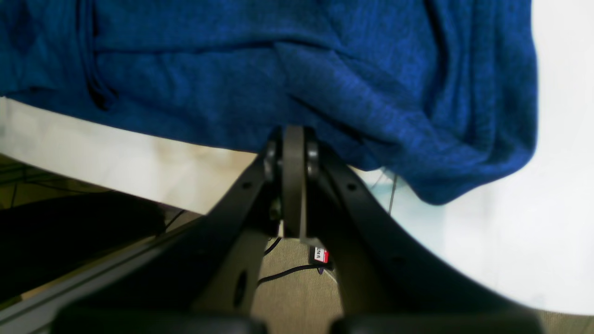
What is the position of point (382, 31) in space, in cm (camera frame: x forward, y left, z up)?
(12.4, -4.2, 6.7)

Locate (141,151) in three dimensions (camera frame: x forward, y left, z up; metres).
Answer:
(0.203, 0.125, 0.012)

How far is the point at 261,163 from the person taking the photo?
9.5 centimetres

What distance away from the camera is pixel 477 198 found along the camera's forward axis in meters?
0.12

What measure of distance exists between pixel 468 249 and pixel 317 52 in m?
0.13

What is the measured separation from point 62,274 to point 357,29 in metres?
1.09

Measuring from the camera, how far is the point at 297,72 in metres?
0.14

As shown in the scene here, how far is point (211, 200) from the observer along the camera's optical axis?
0.18 metres

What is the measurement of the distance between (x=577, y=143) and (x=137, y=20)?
0.815 feet

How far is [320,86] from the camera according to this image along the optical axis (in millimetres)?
130

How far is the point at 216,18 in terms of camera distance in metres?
0.15

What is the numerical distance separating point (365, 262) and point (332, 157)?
4.7 centimetres

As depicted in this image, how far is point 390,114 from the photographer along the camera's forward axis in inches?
4.80

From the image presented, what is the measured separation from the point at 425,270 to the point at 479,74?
103mm

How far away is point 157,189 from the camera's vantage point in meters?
0.20

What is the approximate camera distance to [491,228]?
0.410 ft

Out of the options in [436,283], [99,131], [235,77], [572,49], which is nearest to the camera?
[436,283]

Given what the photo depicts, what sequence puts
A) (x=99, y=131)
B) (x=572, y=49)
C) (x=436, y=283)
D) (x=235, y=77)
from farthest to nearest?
(x=99, y=131) → (x=235, y=77) → (x=572, y=49) → (x=436, y=283)

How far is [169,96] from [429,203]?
6.64 inches

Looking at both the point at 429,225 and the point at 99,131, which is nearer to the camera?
the point at 429,225

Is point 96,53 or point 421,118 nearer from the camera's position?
point 421,118

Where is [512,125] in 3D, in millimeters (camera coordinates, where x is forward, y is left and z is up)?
(113, -96, 19)

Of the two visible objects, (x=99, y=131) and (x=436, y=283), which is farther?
(x=99, y=131)
